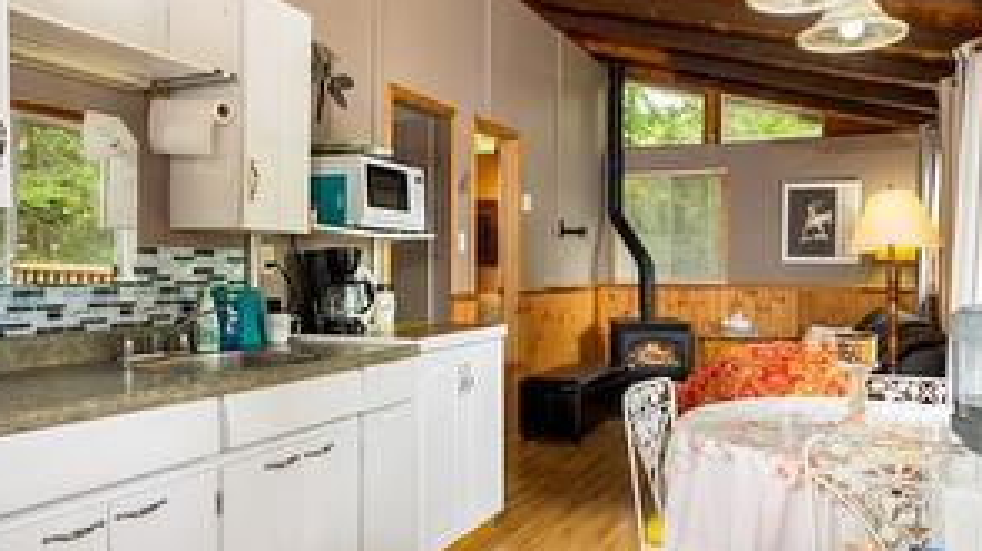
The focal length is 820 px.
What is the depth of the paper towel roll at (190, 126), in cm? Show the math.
Edges: (147, 119), (232, 119)
Physical span ≈ 28.6 cm
Apparent span = 232 − 147 = 85 px
Distance = focal length × physical span / apparent span = 820 × 28.6 / 85 = 275.9 cm
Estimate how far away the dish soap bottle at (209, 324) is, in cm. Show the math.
Edges: (208, 287), (207, 353)
Physical span ≈ 23.0 cm
Apparent span = √((208 − 207)² + (353 − 287)²) = 66 px
Distance = focal length × physical span / apparent span = 820 × 23.0 / 66 = 285.8 cm
